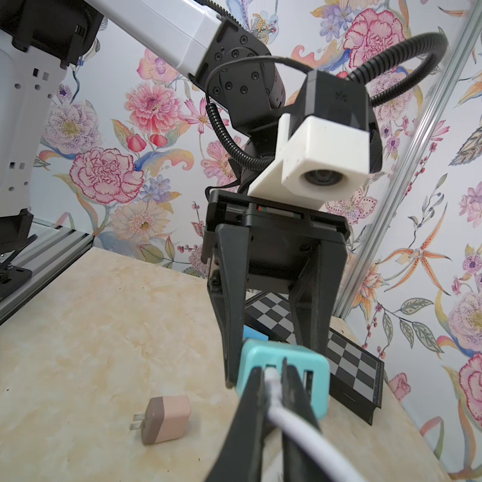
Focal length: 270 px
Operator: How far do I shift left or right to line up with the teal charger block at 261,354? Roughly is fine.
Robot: left 6 mm
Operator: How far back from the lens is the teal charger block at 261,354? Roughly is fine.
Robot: 120 mm
